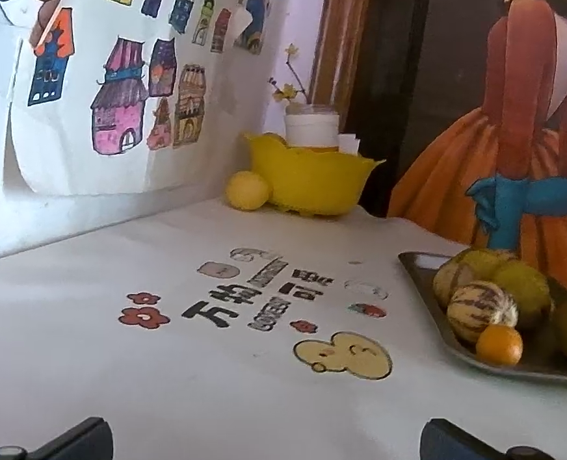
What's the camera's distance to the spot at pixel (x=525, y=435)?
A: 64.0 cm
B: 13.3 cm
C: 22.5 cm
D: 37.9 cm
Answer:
C
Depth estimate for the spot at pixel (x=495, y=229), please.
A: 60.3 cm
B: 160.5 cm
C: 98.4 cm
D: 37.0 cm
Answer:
C
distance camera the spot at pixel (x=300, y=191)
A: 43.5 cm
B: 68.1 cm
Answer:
B
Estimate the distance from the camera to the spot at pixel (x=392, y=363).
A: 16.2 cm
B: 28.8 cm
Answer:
B
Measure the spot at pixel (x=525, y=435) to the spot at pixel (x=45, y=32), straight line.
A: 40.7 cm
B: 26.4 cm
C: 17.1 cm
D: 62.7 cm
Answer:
A
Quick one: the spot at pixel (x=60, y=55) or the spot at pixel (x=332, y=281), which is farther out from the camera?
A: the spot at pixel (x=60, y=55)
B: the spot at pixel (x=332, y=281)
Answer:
B
